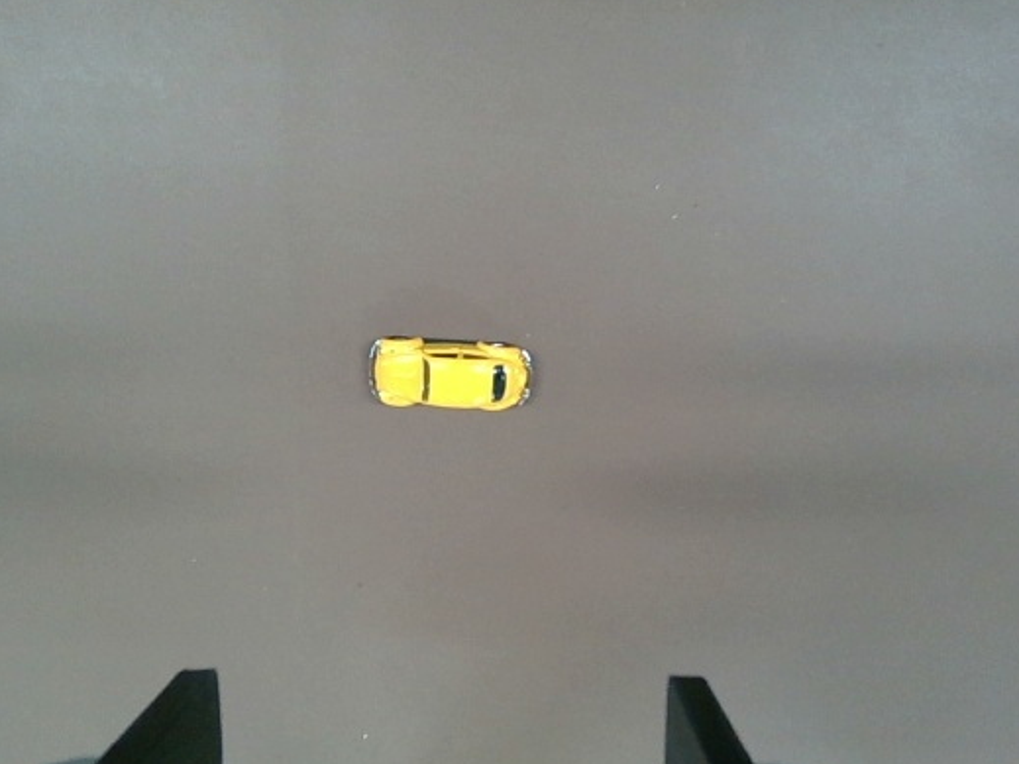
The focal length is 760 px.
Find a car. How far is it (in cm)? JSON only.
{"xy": [452, 376], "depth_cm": 50.9}
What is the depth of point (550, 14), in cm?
47.2
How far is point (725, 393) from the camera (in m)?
0.545
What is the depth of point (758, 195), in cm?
50.5
